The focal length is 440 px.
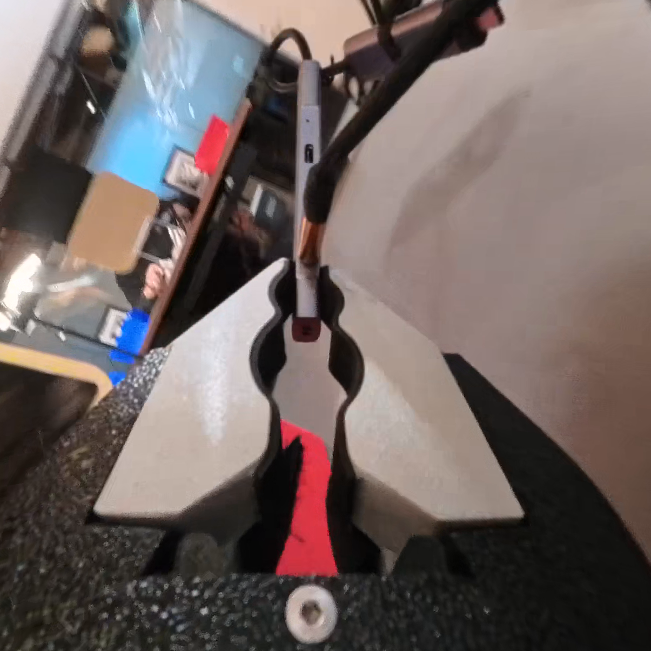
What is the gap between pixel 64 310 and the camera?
3555mm

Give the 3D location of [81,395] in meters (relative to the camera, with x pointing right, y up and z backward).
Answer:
(-0.261, -0.073, -0.456)

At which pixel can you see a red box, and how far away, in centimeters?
(307, 495), 25.5 centimeters

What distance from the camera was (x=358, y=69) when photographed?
0.150 meters

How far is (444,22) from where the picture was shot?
0.231 feet

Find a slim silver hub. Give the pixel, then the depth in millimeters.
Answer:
(309,129), 144 millimeters

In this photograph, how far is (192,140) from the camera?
366.6 centimetres

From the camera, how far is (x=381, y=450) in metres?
0.075

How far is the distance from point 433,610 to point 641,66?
235 mm

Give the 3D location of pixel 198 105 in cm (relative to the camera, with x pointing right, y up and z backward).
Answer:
(-110.6, 191.6, -364.5)

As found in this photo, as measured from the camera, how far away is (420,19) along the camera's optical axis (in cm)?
13.1

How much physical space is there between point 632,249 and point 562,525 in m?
0.136

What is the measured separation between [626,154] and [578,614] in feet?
0.609

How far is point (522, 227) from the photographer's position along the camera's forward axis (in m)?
0.218

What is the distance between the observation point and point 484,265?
23.3cm
